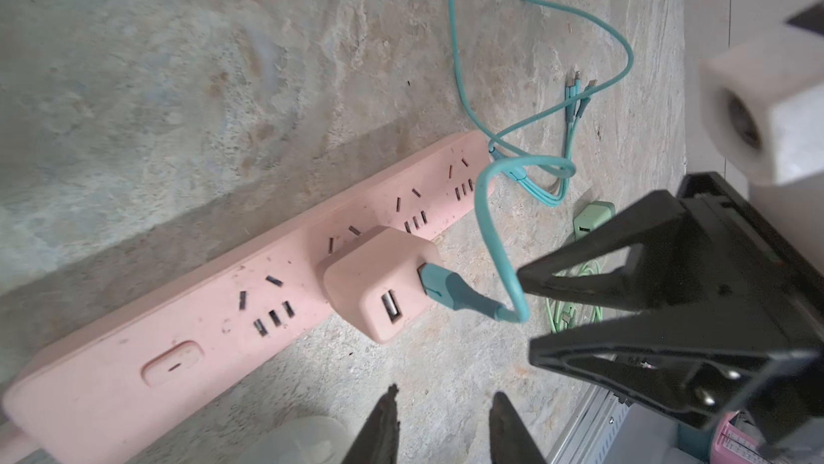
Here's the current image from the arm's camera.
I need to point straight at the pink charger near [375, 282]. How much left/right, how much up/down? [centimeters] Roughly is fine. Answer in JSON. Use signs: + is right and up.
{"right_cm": -3, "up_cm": 1}
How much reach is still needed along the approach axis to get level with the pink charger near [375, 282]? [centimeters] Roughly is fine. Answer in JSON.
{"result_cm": 4}
